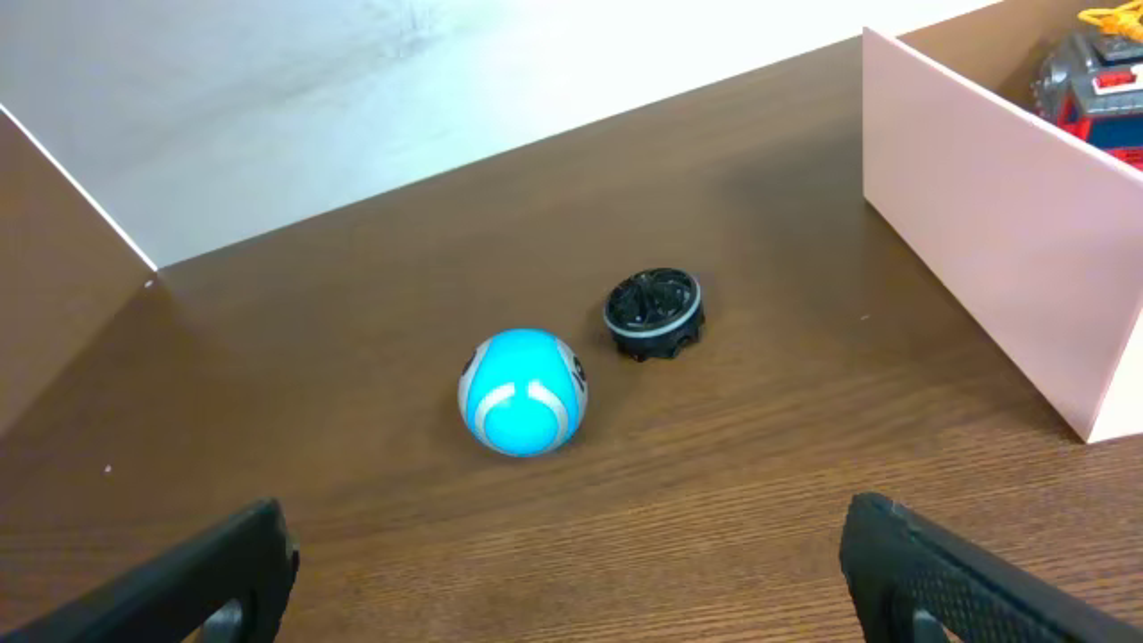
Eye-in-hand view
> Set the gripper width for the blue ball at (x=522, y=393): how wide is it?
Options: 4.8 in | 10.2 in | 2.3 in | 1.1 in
2.3 in
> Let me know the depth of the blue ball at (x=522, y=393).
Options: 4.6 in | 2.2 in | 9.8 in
9.8 in
